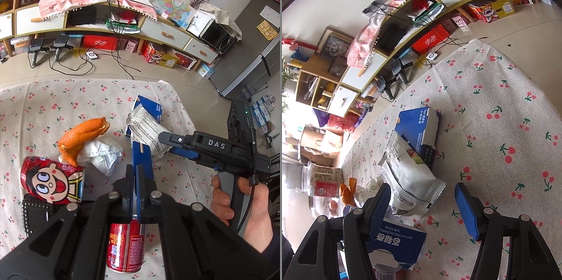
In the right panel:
the jar at (322, 180)/the blue box at (419, 129) closer to camera:
The blue box.
depth order the spot at pixel (353, 118) vs the silver snack wrapper at (409, 178) - farther:
The spot at pixel (353, 118).
range to the spot at pixel (530, 151):
88 millimeters.
